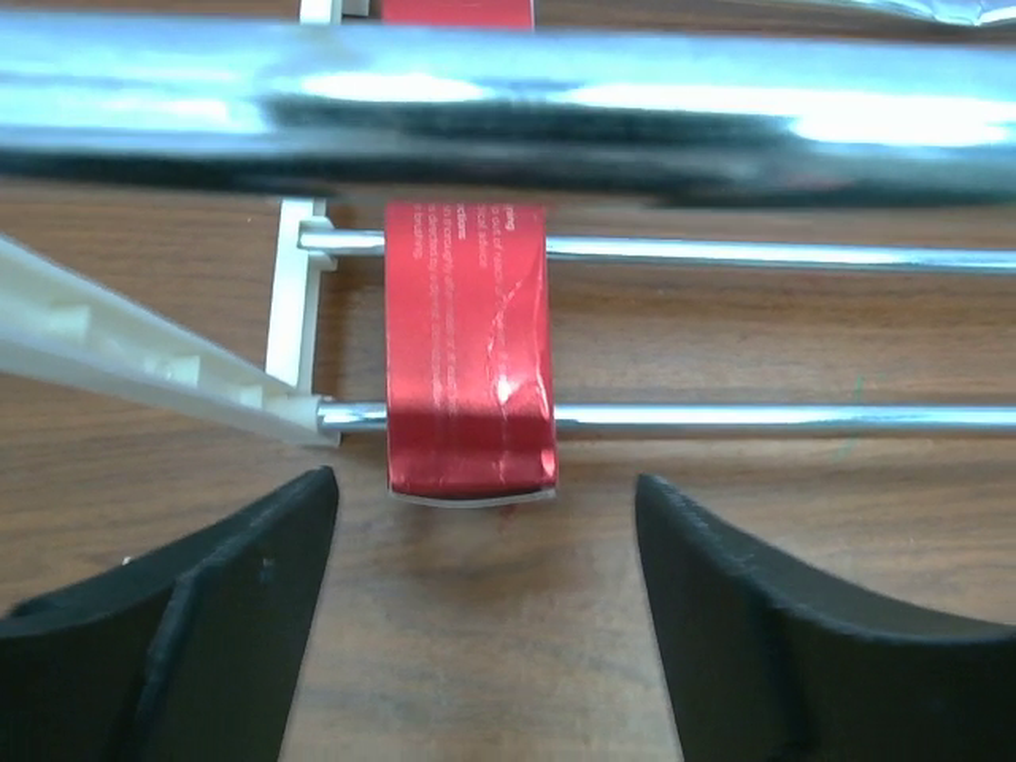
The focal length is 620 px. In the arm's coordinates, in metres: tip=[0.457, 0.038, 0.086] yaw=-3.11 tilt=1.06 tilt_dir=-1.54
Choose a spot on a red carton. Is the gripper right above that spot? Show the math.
Red carton: at (469, 365)
Spot straight below the gripper: (484, 488)
Offset right in the image ≈ -0.003 m
Offset up in the image ≈ 0.028 m
Image right, in the arm's axes = (cos(yaw), sin(yaw)) = (cos(-3.11), sin(-3.11)) = (-1.000, -0.032)
Image up, in the arm's axes = (-sin(yaw), cos(yaw)) = (0.032, -1.000)
Move = offset right · image right + offset up · image up = -0.003 · (-1.000, -0.032) + 0.028 · (0.032, -1.000) = (0.004, -0.028) m
Goal = tip + move = (0.457, 0.038) + (0.004, -0.028) = (0.461, 0.010) m
Distance to move = √(0.004² + (-0.028)²) = 0.028 m
Lined up (within 0.02 m)? 0.028 ≥ 0.02, so no
